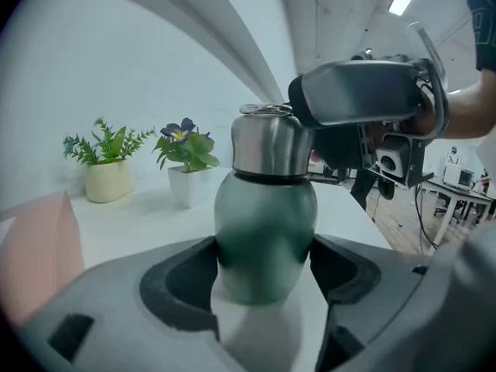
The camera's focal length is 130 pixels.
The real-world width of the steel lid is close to 42 mm.
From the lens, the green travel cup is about 59 mm away.
